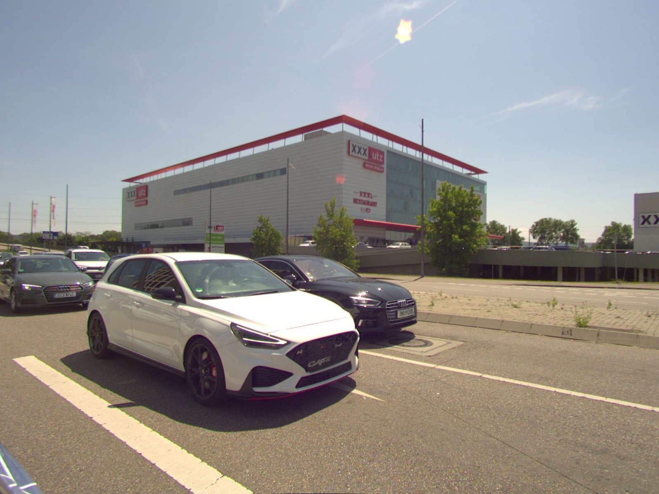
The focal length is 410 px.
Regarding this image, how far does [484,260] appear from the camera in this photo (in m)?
35.5

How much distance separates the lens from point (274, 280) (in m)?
5.41

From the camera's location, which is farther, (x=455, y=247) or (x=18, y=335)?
(x=455, y=247)

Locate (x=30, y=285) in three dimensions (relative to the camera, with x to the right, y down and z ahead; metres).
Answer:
(-7.09, 0.89, 9.61)

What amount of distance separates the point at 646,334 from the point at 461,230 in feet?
90.1

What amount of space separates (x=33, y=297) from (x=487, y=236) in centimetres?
3069

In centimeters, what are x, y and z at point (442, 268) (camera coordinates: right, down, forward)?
(967, 176, 3537)

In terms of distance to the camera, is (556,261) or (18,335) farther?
(556,261)

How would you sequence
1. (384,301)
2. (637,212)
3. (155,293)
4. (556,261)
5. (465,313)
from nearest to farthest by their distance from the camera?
1. (155,293)
2. (384,301)
3. (465,313)
4. (637,212)
5. (556,261)

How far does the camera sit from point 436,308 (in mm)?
9352

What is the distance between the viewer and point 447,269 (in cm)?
3318

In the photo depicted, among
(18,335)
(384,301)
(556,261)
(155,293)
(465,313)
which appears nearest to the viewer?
(155,293)

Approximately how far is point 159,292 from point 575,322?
7.00 meters

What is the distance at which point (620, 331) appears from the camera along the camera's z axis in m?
6.55

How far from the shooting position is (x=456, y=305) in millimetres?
10311

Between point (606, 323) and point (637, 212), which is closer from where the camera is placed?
point (606, 323)

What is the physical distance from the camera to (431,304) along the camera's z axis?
1047 cm

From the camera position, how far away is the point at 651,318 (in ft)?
27.4

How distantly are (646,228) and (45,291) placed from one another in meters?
36.4

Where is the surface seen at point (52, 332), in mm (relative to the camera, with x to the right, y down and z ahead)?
(-5149, 1534, 7526)

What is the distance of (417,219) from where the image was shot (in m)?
35.1

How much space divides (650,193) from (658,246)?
378 centimetres

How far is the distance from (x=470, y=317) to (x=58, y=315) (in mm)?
9258
